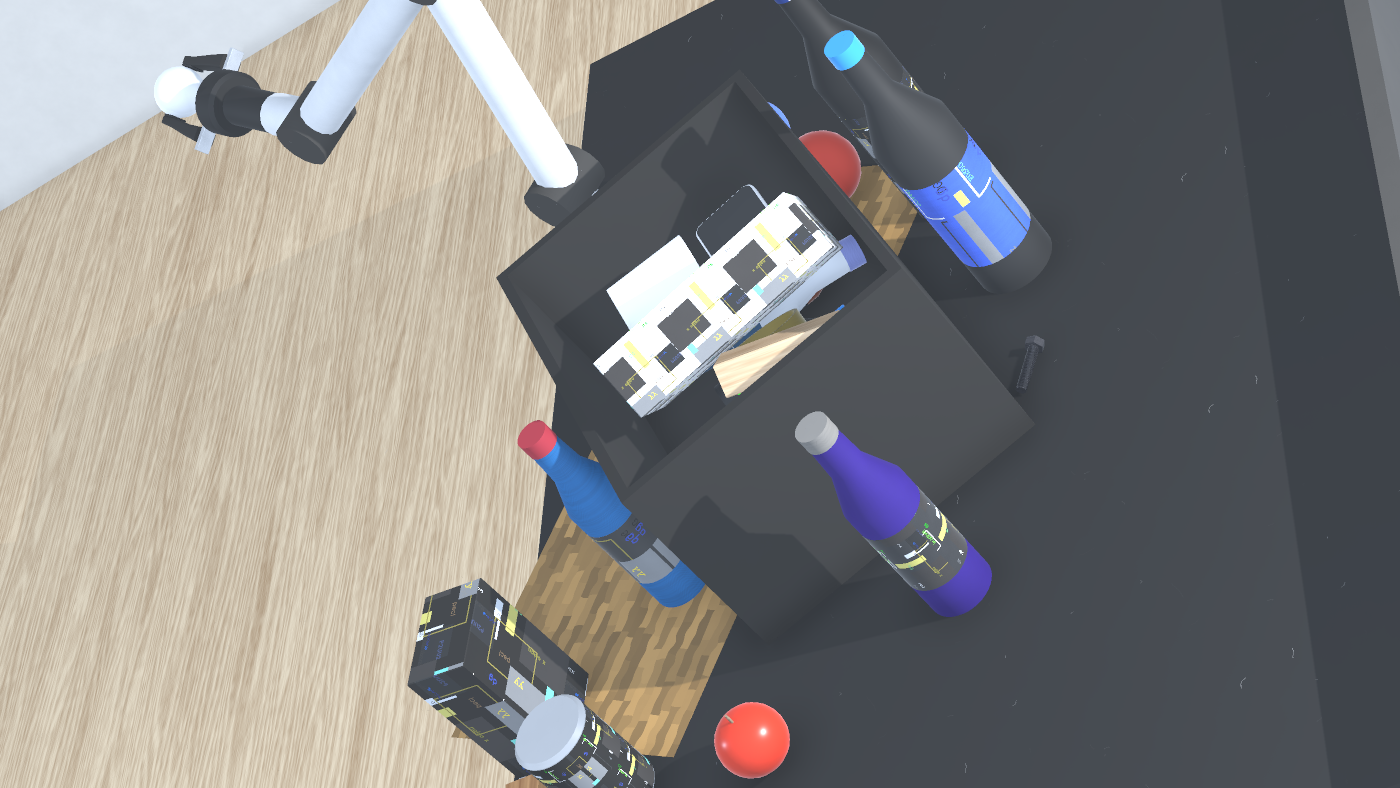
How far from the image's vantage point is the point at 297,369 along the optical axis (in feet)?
16.506

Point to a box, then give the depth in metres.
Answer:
(488, 667), 2.393 metres

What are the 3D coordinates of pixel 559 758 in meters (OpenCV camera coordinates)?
(-0.117, 0.304, 2.305)

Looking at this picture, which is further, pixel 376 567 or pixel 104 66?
pixel 104 66

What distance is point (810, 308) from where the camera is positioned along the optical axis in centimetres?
265.3

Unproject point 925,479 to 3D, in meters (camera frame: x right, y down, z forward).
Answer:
(0.193, 0.073, 2.365)

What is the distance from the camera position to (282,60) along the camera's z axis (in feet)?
19.145

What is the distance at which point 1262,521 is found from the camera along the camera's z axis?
7.071 ft

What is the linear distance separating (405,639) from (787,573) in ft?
6.743

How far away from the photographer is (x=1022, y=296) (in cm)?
248.6

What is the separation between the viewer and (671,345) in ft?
7.579

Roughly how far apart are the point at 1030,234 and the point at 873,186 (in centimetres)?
27.9

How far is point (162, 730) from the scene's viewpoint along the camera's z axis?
4.581 meters

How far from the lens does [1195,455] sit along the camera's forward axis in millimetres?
2241

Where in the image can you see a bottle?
[945, 174]

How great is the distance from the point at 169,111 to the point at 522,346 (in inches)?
64.76

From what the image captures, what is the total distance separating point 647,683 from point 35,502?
3.092m

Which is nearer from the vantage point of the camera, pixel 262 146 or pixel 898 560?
pixel 898 560

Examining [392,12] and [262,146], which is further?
[262,146]
